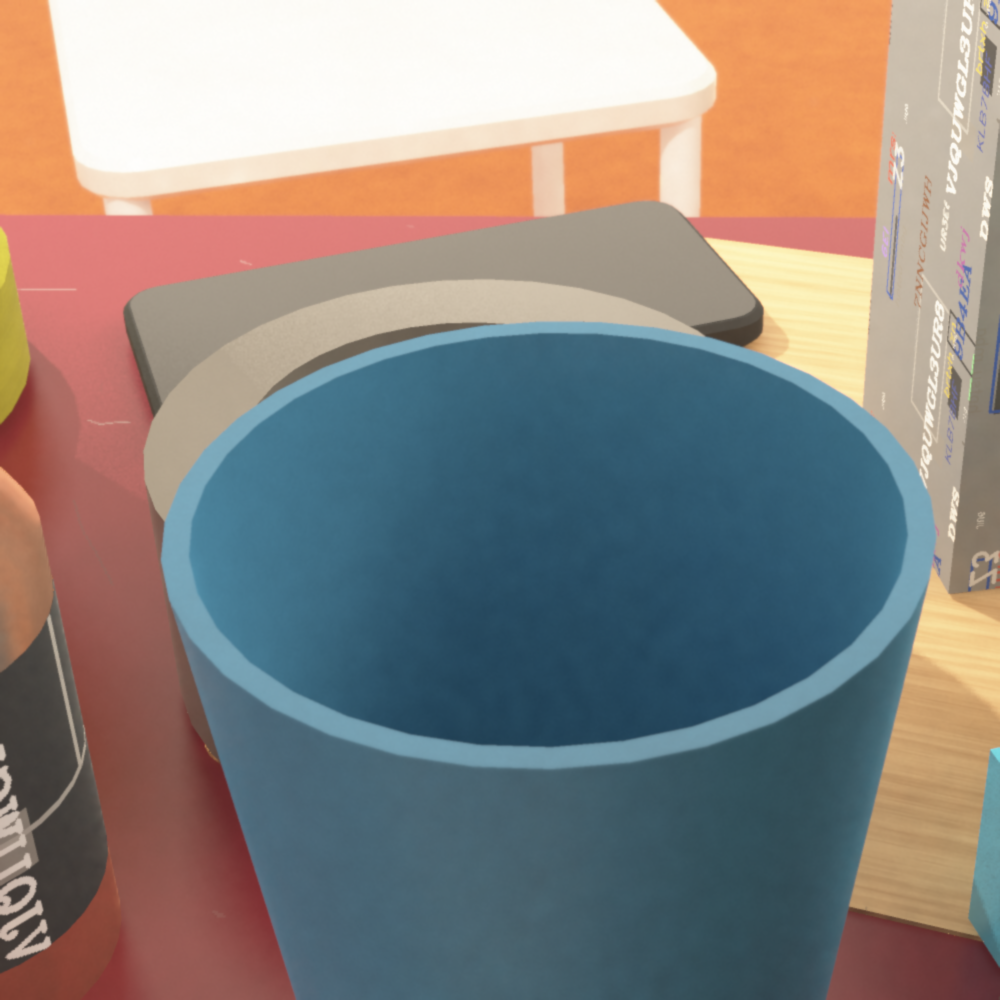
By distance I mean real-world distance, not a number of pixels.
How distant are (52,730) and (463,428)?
8.1cm

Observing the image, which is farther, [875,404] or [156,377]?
[156,377]

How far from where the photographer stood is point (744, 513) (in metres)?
0.253

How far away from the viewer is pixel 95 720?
369 mm

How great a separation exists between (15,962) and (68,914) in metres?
0.011

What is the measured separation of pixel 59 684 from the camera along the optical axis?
291 mm

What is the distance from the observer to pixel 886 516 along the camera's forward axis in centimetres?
22.5

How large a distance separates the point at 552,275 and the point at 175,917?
0.694 ft

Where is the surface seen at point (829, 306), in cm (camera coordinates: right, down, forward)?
(8.0, -4.7, 48.4)

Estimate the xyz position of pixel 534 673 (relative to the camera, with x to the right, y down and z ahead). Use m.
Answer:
(0.005, 0.024, 0.276)

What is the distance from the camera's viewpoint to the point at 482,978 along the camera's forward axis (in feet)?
0.681

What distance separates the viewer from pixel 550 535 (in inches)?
10.46

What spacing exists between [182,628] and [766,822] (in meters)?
0.063

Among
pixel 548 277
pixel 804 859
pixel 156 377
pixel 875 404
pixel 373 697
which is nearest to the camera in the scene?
pixel 804 859

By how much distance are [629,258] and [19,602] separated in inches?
9.79

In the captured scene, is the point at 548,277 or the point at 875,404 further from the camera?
the point at 548,277

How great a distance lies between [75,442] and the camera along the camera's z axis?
0.449 metres

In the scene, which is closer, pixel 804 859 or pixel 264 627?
pixel 804 859

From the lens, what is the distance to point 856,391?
0.451m

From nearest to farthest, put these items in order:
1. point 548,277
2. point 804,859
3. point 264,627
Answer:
point 804,859
point 264,627
point 548,277

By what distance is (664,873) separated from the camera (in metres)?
0.197

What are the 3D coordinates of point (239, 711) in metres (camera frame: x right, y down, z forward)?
(-0.026, 0.021, 0.200)
